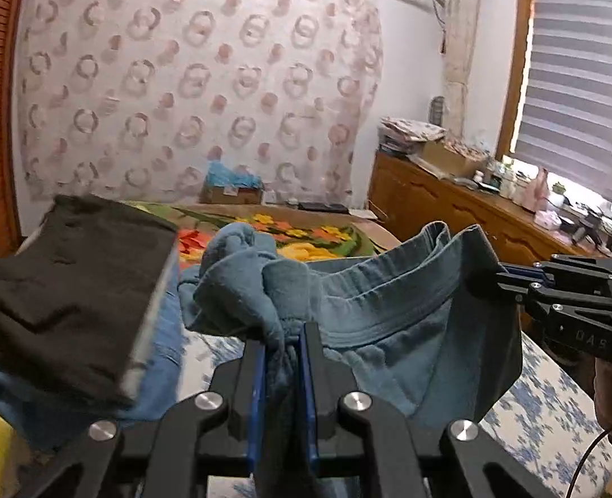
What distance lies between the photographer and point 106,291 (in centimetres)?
19.9

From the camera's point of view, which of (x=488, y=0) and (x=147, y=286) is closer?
(x=147, y=286)

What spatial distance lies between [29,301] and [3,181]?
3.581 feet

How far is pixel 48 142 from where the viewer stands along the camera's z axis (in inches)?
61.92

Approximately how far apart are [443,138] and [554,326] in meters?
2.221

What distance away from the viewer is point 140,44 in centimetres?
155.6

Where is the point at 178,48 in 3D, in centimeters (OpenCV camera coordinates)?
(-71.5, -115.3, 165.3)

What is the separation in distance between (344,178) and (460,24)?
4.548 feet

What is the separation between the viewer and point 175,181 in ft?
6.597

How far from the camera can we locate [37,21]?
1205 mm

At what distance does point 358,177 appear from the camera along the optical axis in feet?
8.039

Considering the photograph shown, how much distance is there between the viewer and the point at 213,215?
1409 mm

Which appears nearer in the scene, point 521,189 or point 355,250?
point 355,250

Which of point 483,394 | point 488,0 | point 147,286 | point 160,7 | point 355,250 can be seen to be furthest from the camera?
point 488,0

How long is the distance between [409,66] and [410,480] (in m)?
2.650

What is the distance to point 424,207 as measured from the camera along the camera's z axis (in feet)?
6.511

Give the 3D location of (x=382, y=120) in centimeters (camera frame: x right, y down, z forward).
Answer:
(54.3, -89.5, 227.2)

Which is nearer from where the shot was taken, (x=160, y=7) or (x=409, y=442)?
(x=409, y=442)

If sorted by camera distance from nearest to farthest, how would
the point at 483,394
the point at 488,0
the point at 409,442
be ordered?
the point at 409,442 < the point at 483,394 < the point at 488,0

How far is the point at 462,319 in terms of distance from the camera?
202 millimetres

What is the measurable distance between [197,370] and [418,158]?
2027mm

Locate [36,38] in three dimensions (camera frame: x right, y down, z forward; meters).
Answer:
(-1.527, -1.219, 1.253)

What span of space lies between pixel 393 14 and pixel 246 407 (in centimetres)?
261.1
